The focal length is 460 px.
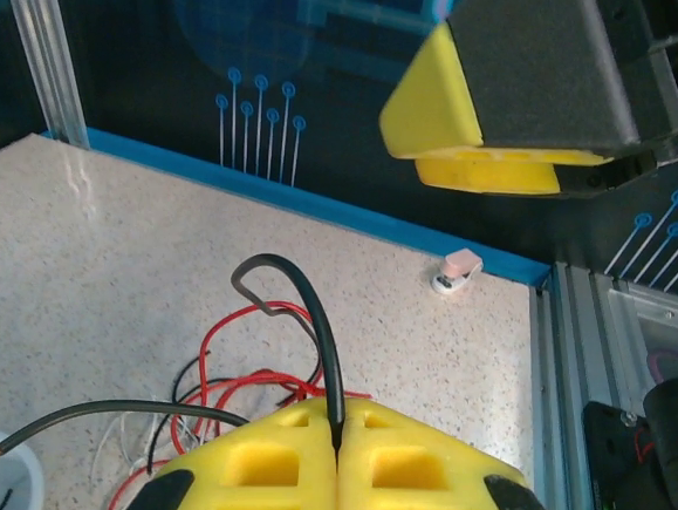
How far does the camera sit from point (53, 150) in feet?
2.009

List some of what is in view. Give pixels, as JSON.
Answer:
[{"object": "black cable", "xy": [322, 340]}]

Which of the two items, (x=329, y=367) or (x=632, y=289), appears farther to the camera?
(x=632, y=289)

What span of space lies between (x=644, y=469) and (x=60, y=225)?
58.5 cm

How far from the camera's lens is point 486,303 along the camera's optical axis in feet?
1.681

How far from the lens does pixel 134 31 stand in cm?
57.5

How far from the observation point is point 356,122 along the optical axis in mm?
561

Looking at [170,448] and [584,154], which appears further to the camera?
[170,448]

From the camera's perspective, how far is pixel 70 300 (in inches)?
16.83

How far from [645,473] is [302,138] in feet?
1.600

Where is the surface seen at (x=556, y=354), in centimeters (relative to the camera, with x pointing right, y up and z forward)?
(22.5, -10.3, 47.2)

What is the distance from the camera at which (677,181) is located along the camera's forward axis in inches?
19.27

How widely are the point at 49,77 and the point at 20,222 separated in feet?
0.809

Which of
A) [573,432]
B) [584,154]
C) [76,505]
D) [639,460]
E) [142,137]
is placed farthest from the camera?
[142,137]

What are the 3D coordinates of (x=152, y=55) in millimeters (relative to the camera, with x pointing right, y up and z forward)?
(-243, 260, 588)

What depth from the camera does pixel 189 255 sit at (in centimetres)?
49.9

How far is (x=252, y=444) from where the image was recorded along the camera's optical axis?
0.071m

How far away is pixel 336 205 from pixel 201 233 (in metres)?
0.192
